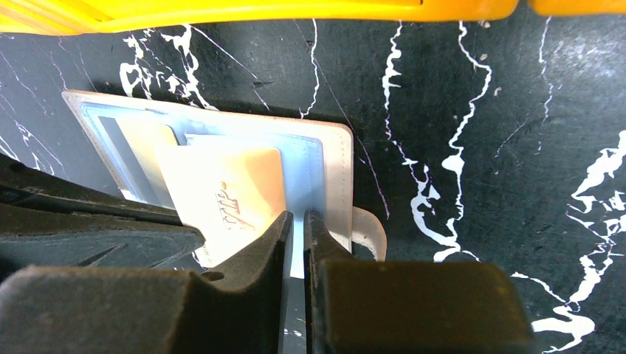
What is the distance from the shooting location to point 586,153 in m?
0.092

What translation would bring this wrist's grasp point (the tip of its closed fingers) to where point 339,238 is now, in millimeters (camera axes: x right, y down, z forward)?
(20, 10, 2)

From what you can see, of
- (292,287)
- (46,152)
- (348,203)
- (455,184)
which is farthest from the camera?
(46,152)

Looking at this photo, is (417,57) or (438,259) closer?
(417,57)

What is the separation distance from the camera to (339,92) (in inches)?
4.43

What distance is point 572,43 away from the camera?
0.079 metres

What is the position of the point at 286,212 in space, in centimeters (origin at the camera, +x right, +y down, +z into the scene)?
(-1.2, 1.4, 14.2)

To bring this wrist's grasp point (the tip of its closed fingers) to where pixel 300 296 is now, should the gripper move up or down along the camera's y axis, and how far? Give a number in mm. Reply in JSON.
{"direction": "down", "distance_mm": 59}

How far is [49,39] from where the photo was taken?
0.159 m

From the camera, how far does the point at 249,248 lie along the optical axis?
9.6cm

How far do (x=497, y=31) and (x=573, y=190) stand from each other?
0.056 m

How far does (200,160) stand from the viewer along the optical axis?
5.40 inches

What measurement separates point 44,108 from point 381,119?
8.47 inches

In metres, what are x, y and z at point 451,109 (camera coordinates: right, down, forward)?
(0.043, -0.022, 0.100)

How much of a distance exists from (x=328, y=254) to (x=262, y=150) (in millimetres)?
61

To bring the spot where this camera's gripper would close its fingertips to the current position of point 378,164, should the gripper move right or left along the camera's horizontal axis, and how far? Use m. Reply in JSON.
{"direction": "right", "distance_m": 0.033}

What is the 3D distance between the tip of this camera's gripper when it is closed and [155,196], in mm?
101

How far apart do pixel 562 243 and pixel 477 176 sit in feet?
0.129

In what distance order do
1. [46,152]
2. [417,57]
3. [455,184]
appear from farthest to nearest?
[46,152] → [455,184] → [417,57]

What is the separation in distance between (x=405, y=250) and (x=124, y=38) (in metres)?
0.156

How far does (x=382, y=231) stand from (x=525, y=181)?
59 millimetres

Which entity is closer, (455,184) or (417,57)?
(417,57)

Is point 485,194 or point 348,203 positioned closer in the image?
point 485,194

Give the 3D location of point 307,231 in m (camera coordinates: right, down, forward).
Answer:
(-0.002, 0.021, 0.128)

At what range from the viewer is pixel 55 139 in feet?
0.722

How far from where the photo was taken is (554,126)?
3.59 inches

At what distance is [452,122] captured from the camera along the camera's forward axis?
0.102m
